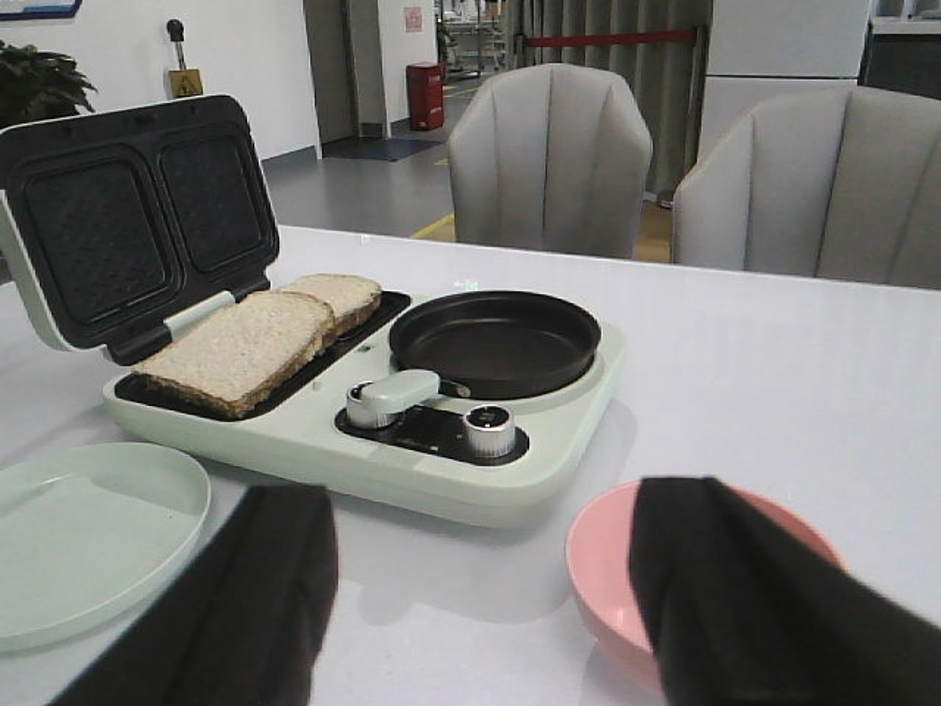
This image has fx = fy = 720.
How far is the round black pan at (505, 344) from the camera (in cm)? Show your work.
Physical span ≈ 15.7 cm
Edges: (390, 345), (597, 345)
Span in pixels = 597 − 390 = 207 px
Distance = focal length × physical span ÷ span in pixels = 720 × 15.7 ÷ 207 = 54.6 cm
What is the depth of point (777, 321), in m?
0.751
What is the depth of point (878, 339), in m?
0.708
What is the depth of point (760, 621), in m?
0.076
